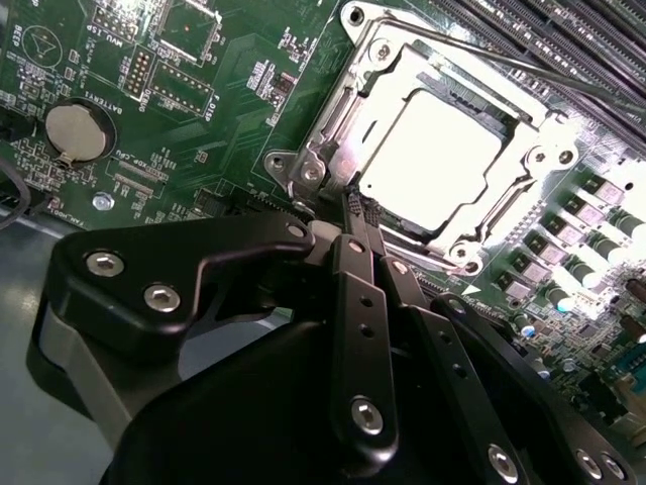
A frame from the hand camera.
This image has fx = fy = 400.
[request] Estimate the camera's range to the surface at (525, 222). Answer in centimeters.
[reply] Roughly 16.4 cm from the viewpoint.
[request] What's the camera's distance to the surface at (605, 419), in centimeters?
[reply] Maybe 19.2 cm.
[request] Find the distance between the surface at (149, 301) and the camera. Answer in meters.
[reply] I'd estimate 0.071 m.
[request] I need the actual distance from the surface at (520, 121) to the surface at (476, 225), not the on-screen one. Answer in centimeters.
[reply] They're about 4.1 cm apart.
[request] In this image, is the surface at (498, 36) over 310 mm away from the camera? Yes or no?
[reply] No.
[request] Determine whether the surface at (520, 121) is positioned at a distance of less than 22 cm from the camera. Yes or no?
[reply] Yes.
